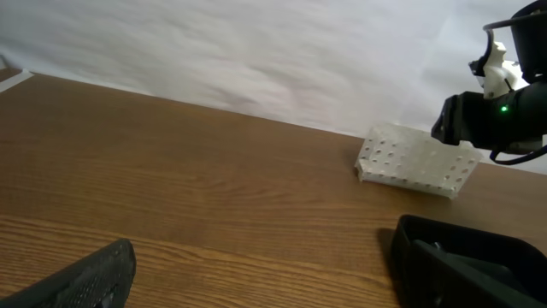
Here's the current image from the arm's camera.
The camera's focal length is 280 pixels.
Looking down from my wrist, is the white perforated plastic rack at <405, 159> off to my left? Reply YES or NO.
NO
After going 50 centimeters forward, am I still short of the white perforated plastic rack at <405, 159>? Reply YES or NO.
NO
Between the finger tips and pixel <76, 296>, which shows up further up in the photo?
the finger tips
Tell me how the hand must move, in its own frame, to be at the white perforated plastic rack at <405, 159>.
right: 20.8 centimeters / down: 14.0 centimeters / forward: 35.3 centimeters
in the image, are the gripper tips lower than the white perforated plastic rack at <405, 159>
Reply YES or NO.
YES
